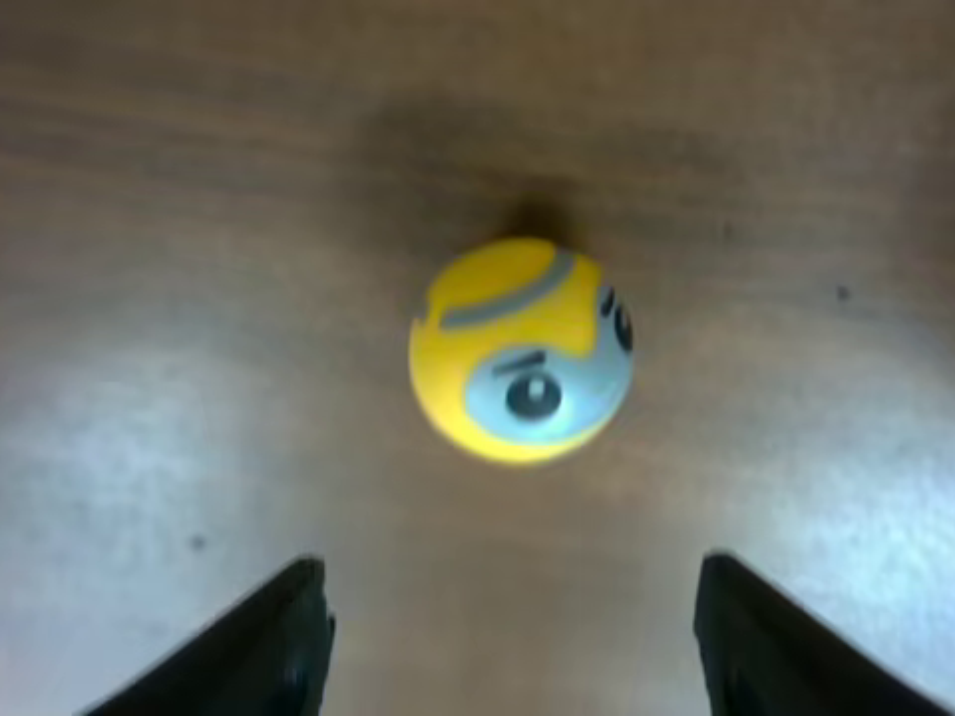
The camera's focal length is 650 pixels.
fingertips to the small yellow ball toy: 6.6 cm
